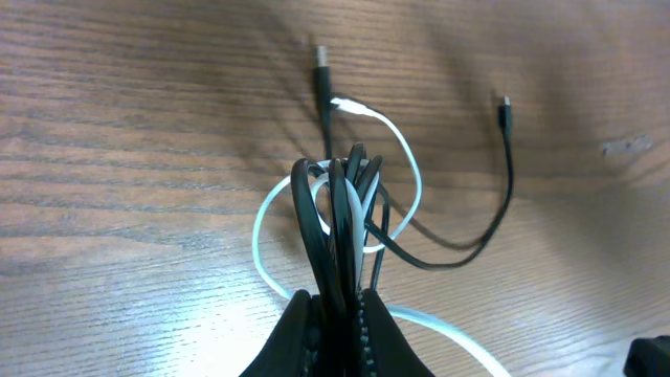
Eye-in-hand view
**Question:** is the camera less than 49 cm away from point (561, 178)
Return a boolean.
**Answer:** True

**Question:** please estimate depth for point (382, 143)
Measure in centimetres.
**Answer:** 24.7 cm.

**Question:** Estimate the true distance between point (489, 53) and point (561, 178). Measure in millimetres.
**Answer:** 138 mm.

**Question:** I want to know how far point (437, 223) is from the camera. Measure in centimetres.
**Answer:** 26.8 cm.

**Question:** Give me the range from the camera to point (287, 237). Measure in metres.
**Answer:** 0.223 m.

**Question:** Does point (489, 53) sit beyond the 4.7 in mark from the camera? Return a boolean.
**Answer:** True

